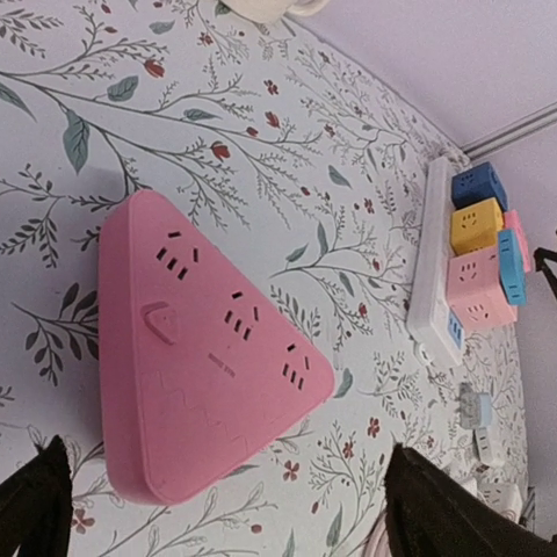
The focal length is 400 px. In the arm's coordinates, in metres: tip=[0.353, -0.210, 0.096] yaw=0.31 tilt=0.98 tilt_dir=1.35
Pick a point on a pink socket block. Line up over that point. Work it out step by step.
Pink socket block: pixel (477, 298)
Spot straight below the gripper: (155, 457)
Offset right in the image ≈ 0.309 m
Offset up in the image ≈ 0.105 m
Image right, in the arm's axes = (cos(yaw), sin(yaw)) = (cos(0.31), sin(0.31)) = (0.952, 0.305)
Image up, in the arm's axes = (-sin(yaw), cos(yaw)) = (-0.305, 0.952)
Move = offset right × image right + offset up × image up = 0.309 × (0.952, 0.305) + 0.105 × (-0.305, 0.952) = (0.262, 0.194) m
Goal = tip + move = (0.353, -0.210) + (0.262, 0.194) = (0.615, -0.016) m
Distance to move = √(0.262² + 0.194²) = 0.326 m
Already lined up (within 0.02 m)? 0.326 ≥ 0.02, so no
